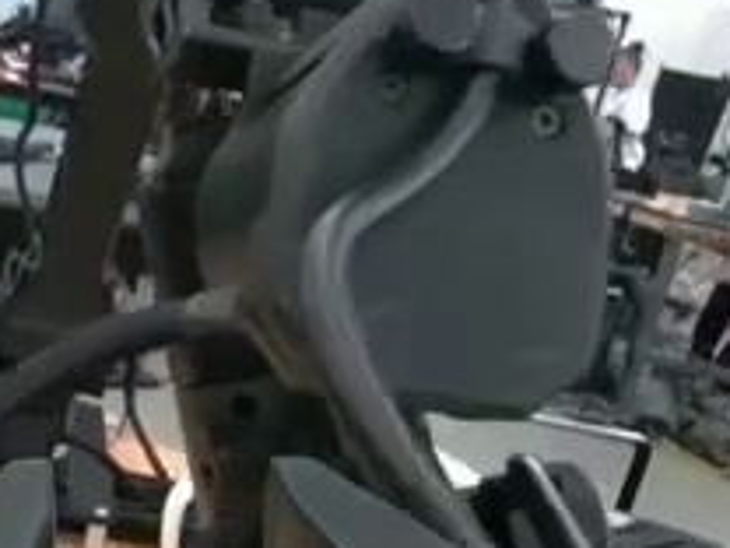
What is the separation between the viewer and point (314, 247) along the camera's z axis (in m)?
0.20

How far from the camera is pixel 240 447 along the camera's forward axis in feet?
0.88

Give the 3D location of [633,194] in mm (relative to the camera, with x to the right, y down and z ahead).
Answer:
(1032, -315, 5016)

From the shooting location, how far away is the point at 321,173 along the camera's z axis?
20.3 cm

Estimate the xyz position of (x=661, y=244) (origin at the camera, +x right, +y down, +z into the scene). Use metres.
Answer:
(1.093, -0.111, 4.819)

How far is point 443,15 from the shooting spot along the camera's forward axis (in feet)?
0.68

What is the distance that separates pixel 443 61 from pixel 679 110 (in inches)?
217.48

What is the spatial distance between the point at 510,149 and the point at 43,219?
0.47 meters

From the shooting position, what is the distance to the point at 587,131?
22.2cm

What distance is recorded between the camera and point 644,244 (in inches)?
192.34

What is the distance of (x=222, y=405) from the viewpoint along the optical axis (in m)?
0.27

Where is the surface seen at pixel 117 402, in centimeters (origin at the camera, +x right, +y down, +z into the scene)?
(-18.8, 9.8, 85.2)

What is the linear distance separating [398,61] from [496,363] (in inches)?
2.20

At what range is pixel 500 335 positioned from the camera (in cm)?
21.0

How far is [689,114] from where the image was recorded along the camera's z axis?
5501 millimetres
